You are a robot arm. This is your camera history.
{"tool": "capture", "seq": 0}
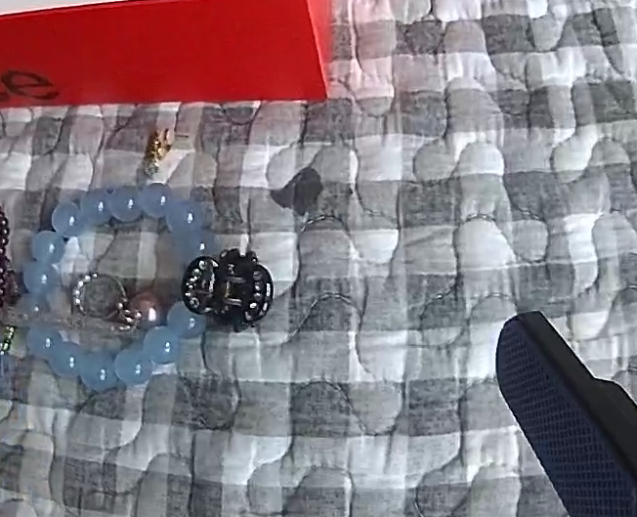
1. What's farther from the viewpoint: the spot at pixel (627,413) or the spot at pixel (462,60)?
the spot at pixel (462,60)
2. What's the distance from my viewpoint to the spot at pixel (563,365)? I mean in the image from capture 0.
9.2 cm
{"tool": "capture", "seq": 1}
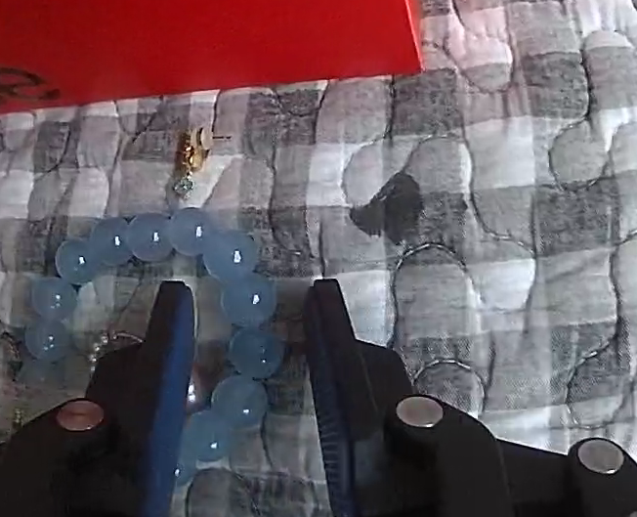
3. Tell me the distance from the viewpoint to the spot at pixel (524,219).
12.4 cm
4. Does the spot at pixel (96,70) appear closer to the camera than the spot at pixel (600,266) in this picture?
no
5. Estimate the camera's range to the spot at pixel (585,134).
12.5 cm
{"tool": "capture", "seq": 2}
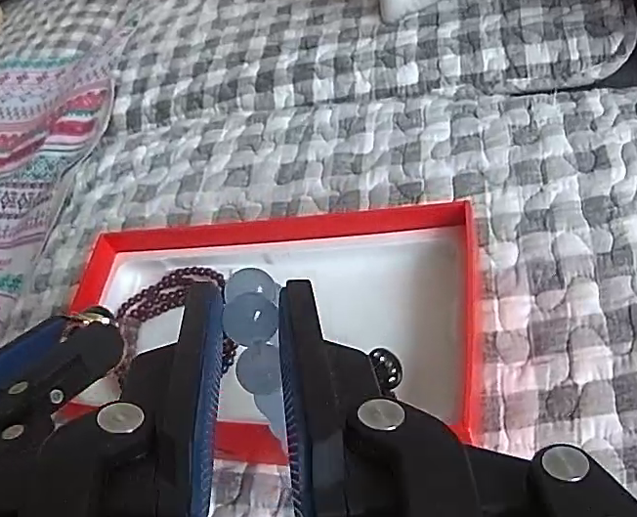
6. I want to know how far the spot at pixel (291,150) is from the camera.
36.5 cm
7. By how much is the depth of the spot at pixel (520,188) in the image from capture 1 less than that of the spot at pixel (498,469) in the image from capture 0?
3.5 cm
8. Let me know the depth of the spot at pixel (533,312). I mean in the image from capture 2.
25.7 cm
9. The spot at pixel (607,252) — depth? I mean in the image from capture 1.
11.8 cm
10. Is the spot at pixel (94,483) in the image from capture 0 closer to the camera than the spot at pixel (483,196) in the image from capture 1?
no
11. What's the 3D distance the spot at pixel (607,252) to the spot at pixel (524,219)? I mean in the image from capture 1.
2.0 cm
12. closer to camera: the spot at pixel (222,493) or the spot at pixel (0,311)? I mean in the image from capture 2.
the spot at pixel (222,493)
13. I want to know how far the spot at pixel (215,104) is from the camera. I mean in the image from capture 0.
20.5 cm
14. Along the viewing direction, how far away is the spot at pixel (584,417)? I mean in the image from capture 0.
8.1 cm
